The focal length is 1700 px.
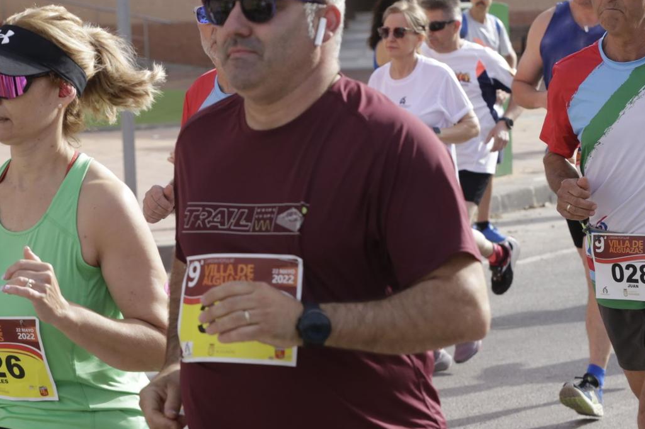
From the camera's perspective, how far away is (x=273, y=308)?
9.59ft

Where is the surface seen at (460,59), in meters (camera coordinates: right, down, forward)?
(0.84, -0.95, 10.37)

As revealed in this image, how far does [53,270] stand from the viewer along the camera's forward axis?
12.4 ft

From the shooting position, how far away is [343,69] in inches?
1224

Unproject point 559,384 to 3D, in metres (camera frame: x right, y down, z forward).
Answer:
(1.19, 0.85, 8.47)

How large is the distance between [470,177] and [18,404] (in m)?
6.02

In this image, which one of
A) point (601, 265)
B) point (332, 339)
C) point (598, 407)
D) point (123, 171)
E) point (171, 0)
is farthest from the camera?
point (171, 0)

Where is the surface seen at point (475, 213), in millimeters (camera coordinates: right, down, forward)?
(905, -6, 10019)

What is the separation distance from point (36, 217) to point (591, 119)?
195 centimetres

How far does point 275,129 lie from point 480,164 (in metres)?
6.57

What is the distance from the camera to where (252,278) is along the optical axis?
10.2ft

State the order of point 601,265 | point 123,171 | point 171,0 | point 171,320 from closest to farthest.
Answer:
point 171,320 → point 601,265 → point 123,171 → point 171,0

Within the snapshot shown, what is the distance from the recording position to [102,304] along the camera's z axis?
3.94 meters

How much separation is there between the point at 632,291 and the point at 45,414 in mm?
2003

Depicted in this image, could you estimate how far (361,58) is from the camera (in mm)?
31991

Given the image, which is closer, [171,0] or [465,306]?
[465,306]

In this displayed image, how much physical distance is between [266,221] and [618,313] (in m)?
2.35

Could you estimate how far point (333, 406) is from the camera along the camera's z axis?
3.11 metres

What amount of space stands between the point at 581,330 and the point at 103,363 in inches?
246

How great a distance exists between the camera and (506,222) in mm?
14933

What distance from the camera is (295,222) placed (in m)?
3.09

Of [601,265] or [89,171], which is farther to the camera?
[601,265]

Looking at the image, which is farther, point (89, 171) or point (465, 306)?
point (89, 171)
